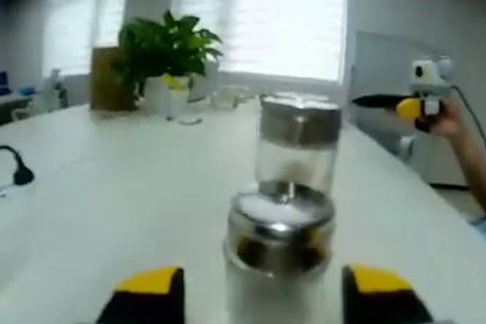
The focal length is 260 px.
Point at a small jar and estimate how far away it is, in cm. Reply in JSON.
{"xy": [300, 125], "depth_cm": 14.9}
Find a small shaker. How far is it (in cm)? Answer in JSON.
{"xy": [280, 223], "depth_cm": 8.9}
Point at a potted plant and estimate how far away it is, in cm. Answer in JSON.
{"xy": [164, 51], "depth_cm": 76.8}
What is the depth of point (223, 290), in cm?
16.0
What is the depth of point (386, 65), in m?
1.86
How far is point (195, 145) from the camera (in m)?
0.51
